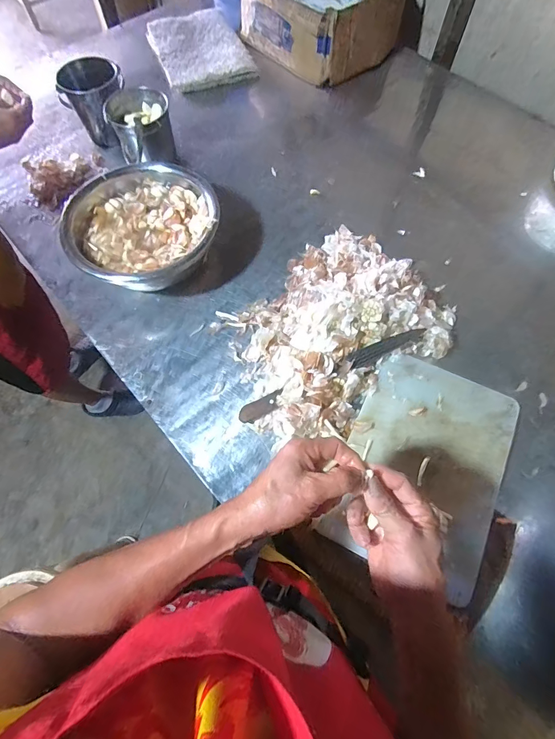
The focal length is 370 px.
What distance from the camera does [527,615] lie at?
1.703ft

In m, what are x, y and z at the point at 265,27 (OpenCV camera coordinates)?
(-0.033, -0.932, 1.015)

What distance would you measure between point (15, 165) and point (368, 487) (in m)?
1.109

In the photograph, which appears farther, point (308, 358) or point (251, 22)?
point (251, 22)

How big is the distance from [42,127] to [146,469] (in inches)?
43.23

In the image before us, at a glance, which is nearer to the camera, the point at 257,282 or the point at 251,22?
the point at 257,282

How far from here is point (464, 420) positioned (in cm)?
62.2

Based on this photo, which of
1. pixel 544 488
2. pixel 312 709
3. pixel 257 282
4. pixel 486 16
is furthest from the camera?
pixel 486 16

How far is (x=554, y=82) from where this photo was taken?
38.17 inches

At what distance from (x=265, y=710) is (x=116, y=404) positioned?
133.0cm

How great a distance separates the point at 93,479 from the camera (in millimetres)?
1364

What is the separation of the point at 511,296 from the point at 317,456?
2.010 ft

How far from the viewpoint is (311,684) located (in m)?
0.266

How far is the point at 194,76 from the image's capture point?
1029 mm

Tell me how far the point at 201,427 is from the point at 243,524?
0.307m

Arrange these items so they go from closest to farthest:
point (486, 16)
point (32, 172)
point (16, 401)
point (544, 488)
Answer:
point (544, 488) → point (32, 172) → point (486, 16) → point (16, 401)

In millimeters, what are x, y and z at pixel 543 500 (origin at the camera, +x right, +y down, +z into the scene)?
(417, 205, 585)

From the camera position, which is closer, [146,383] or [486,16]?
[146,383]

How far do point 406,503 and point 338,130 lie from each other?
1091 mm

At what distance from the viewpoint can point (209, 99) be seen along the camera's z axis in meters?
1.035

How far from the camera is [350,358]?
2.157 feet

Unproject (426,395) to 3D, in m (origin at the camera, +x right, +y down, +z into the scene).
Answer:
(0.255, 0.044, 0.638)

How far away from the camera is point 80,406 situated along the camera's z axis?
1.431 metres
